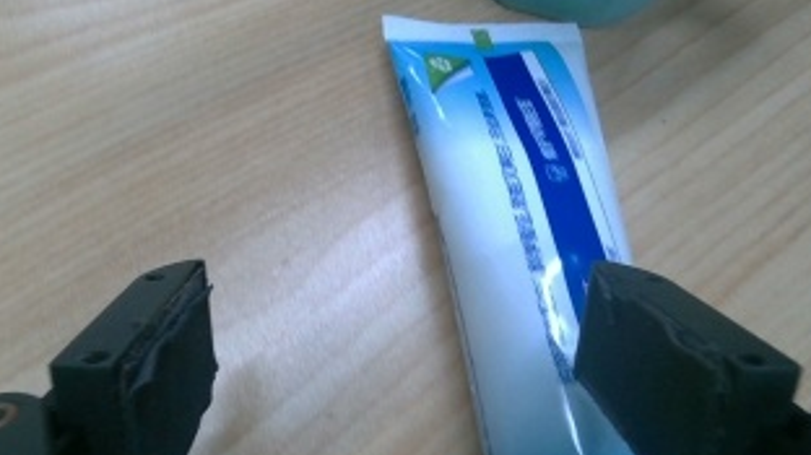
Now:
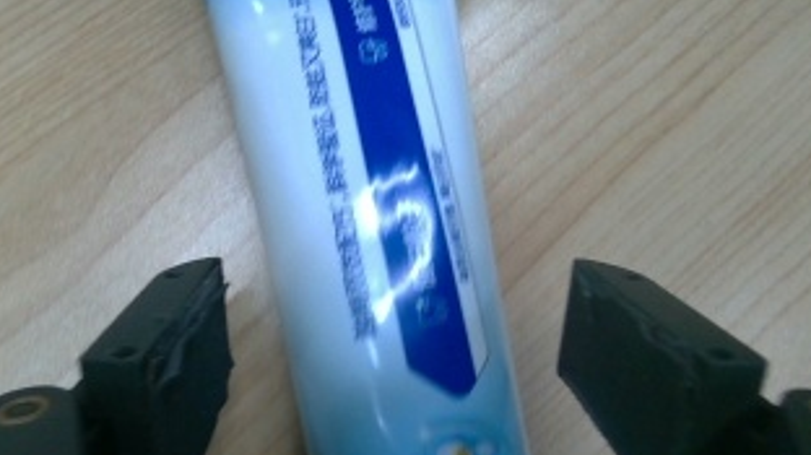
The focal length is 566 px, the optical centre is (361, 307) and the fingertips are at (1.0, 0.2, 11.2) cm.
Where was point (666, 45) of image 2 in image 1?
[762, 191]
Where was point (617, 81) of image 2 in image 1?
[724, 216]
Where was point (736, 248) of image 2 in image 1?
out of view
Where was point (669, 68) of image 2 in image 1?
[765, 209]
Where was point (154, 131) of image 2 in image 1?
[360, 223]
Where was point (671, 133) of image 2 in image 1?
[774, 259]
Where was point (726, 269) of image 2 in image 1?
out of view
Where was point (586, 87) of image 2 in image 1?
[700, 218]
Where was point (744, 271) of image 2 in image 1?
out of view
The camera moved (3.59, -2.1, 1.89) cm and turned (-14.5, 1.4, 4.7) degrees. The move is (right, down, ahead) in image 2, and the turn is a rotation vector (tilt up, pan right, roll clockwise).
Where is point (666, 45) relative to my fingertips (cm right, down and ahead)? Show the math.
Same point in image 1: (762, 191)
Lens distortion: small
Corrected for the turn = (762, 191) rotated by (14.5, -1.4, -4.7) degrees = (762, -2)
Shift in x = 762 - 666 = 96 px
Pixels from centre = 762 - 361 = 401 px
Depth = (focal length × move right - pixels from centre × move ahead) / shift = (566 × 3.59 - 401 × 1.89) / 96 = (2031.94 - 757.89) / 96 = 1274.05 / 96 = 13.3 cm
Right of the camera = (x - centre x) × depth / focal length = (666 - 361) × 13.3 / 566 = 7.2 cm
Down from the camera = (y - centre y) × depth / focal length = (45 - 307) × 13.3 / 566 = -6.2 cm
Offset = (right, down, depth) - fingertips = (7.2, -6.2, 13.3) - (1.0, 0.2, 11.2) = (6.2, -6.4, 2.1) cm
Is that point where the fingertips would close? no
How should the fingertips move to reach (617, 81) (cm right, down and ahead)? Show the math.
Same point in image 1: (724, 216)
Lens distortion: small
Corrected for the turn = (724, 216) rotated by (14.5, -1.4, -4.7) degrees = (719, 30)
Shift in x = 719 - 617 = 102 px
Pixels from centre = 719 - 361 = 358 px
Depth = (focal length × move right - pixels from centre × move ahead) / shift = (566 × 3.59 - 358 × 1.89) / 102 = (2031.94 - 676.62) / 102 = 1355.32 / 102 = 13.3 cm
Right of the camera = (x - centre x) × depth / focal length = (617 - 361) × 13.3 / 566 = 6.0 cm
Down from the camera = (y - centre y) × depth / focal length = (81 - 307) × 13.3 / 566 = -5.3 cm
Offset = (right, down, depth) - fingertips = (6.0, -5.3, 13.3) - (1.0, 0.2, 11.2) = (5.0, -5.5, 2.1) cm
Is that point where the fingertips would close? no
